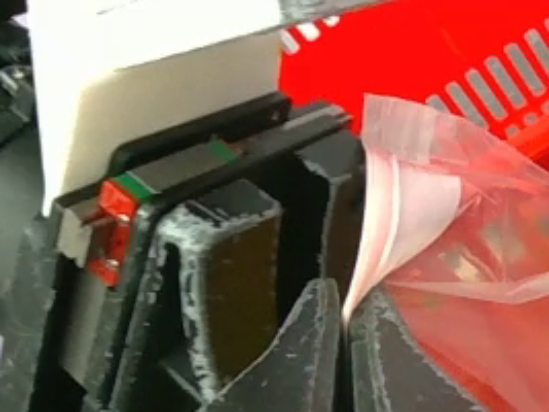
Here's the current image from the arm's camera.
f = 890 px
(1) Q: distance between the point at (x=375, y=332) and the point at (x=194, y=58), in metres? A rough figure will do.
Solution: About 0.06 m
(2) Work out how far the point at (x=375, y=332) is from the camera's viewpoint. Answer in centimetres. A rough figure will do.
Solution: About 12 cm
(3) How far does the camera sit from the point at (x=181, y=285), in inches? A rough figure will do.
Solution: About 6 in
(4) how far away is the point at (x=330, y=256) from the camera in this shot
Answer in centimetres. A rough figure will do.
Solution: About 18 cm
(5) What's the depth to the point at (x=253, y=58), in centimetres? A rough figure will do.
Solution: About 17 cm
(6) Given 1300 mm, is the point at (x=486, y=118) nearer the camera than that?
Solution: Yep
